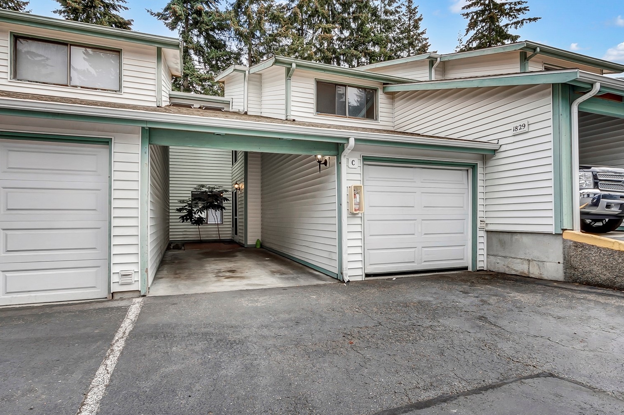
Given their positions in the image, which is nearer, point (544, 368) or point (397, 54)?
point (544, 368)

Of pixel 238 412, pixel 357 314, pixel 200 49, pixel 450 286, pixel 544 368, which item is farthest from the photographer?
pixel 200 49

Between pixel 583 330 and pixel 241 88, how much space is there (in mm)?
10161

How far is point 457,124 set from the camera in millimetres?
7654

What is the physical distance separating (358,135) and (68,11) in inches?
840

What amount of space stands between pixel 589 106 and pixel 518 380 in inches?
228

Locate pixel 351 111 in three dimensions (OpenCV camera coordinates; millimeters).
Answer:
(1193, -2835, 9519)

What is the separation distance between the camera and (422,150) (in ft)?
21.6

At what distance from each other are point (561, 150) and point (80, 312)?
7747 millimetres

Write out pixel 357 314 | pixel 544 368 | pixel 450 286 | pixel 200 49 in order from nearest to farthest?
pixel 544 368
pixel 357 314
pixel 450 286
pixel 200 49

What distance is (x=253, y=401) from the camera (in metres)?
2.20

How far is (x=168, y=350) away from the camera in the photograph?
9.98 ft

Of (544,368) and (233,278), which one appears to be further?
(233,278)

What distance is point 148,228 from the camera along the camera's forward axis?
523 centimetres

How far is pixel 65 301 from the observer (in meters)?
4.69

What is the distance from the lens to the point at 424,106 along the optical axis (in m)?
8.74

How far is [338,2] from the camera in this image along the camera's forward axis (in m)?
19.9

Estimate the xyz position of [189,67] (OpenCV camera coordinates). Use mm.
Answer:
(-7006, -8020, 18828)

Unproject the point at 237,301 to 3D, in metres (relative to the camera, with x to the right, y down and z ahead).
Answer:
(-1.08, 1.38, 4.71)

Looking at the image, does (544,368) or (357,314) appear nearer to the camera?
(544,368)

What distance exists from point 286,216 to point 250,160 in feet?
12.1

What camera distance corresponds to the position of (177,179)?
1356 cm

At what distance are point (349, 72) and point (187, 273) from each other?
270 inches
